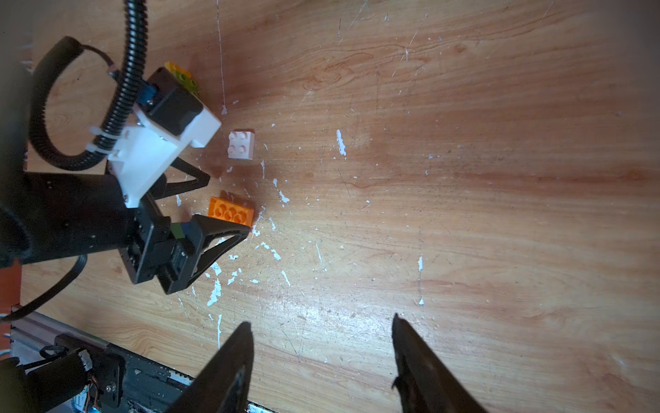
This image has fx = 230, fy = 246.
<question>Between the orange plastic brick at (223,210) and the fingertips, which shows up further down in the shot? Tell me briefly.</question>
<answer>In the shot, the fingertips appear further down.</answer>
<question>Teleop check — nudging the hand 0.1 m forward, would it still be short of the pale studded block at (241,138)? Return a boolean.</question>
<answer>True</answer>
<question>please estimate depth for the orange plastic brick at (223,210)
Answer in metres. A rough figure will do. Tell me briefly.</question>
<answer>Depth: 0.30 m.</answer>
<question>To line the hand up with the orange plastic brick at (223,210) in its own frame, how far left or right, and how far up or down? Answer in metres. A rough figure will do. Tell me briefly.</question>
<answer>Move 0.13 m to the left and 0.05 m down.</answer>
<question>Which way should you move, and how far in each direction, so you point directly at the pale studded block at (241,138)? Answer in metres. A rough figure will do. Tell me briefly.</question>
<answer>It needs 0.11 m to the left and 0.02 m up.</answer>
